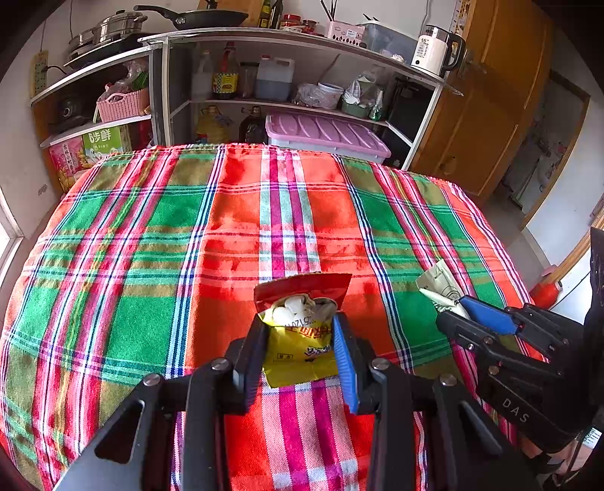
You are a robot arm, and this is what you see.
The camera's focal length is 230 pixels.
Query: Distance of the spot at [233, 144] from the lens in mm?
Result: 237
Query: Which sits closer to the camera, the spot at [317, 113] or the spot at [364, 175], in this frame?
Result: spot at [364, 175]
Query: I wonder if the spot at [107, 338] is further away from the camera than the spot at [449, 291]. (yes/no)
Result: no
Query: Distance, the spot at [233, 144] to the spot at [317, 113] in mm?
Result: 955
Query: How far into the scene is the spot at [373, 247], counting from the camera in mm?
Result: 186
